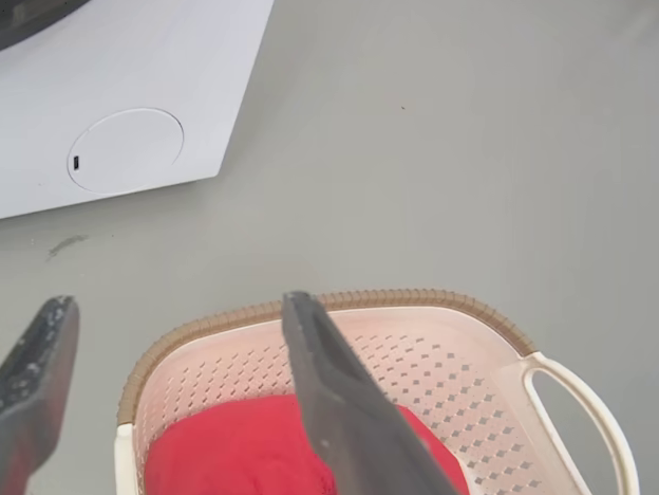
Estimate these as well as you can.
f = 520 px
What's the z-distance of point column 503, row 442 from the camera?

45cm

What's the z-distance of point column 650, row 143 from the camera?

95cm

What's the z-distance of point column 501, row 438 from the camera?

45cm

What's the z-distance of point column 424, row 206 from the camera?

72cm

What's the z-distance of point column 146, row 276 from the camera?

52cm

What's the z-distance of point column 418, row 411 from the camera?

49cm

